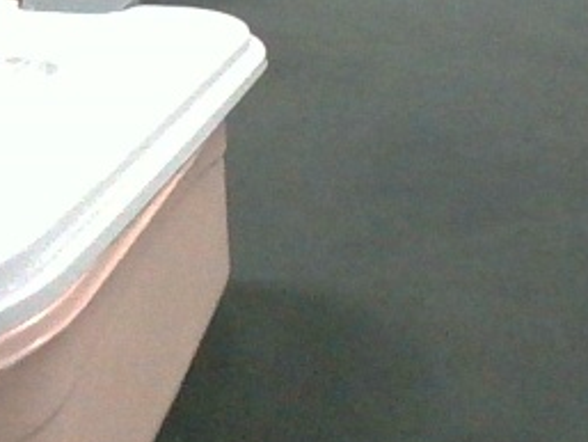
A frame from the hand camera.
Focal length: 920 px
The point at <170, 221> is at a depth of 0.430 m.
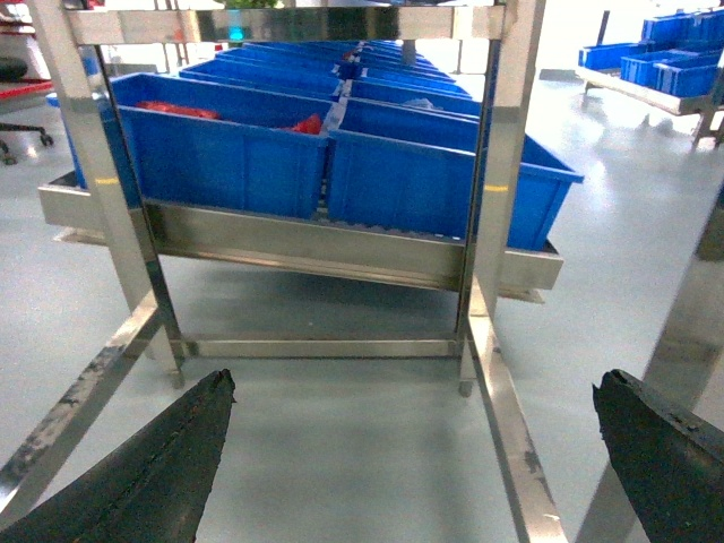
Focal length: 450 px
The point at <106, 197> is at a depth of 0.691 m.
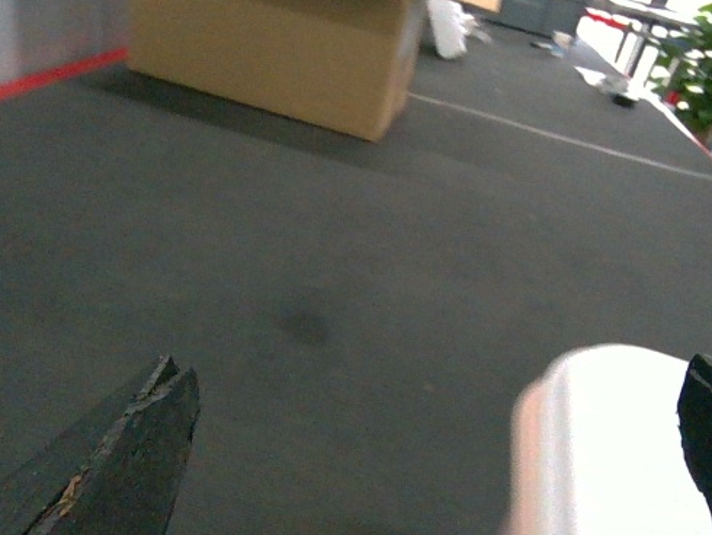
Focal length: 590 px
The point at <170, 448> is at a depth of 0.092 m.
